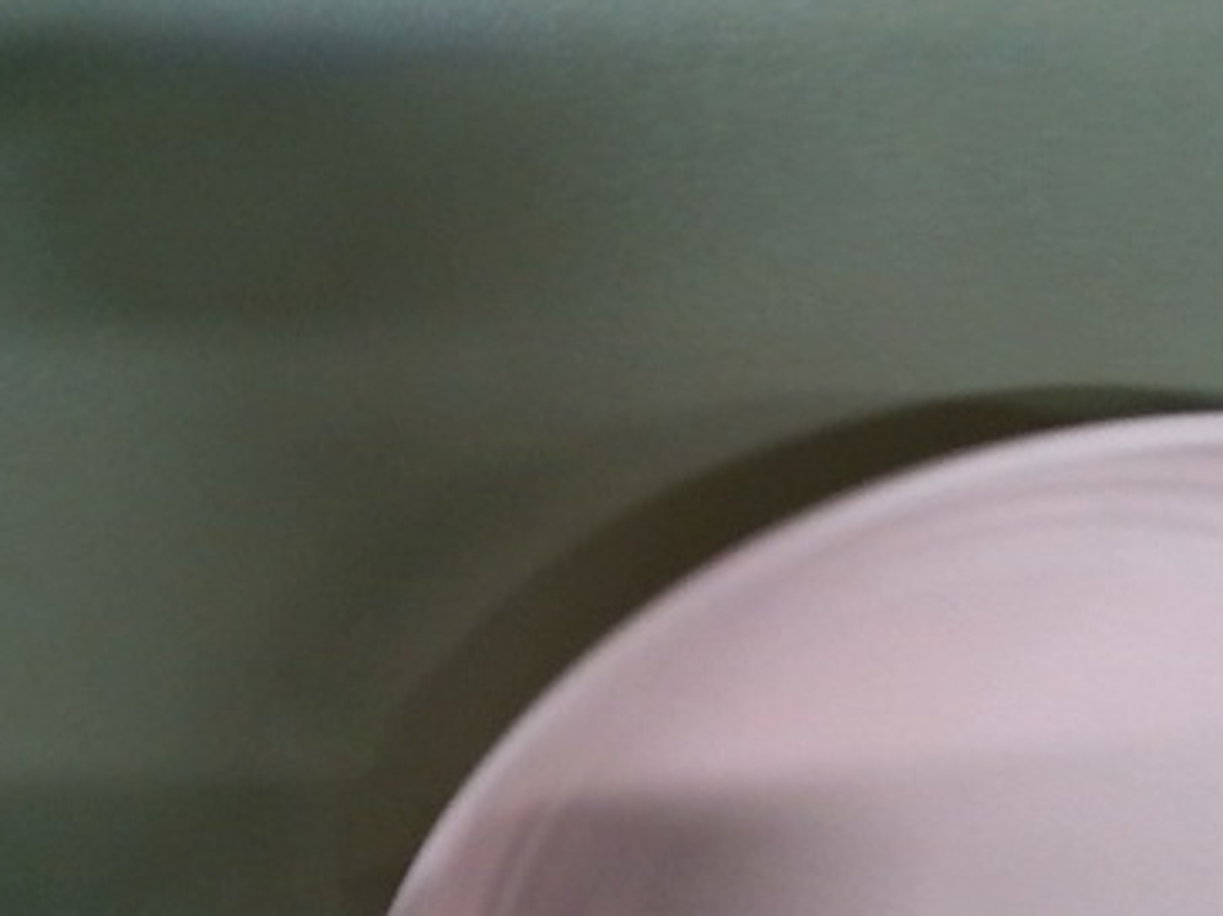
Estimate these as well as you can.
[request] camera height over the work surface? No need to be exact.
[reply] Approx. 16 cm.
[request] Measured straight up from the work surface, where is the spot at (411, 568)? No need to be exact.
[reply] Approx. 0 cm.
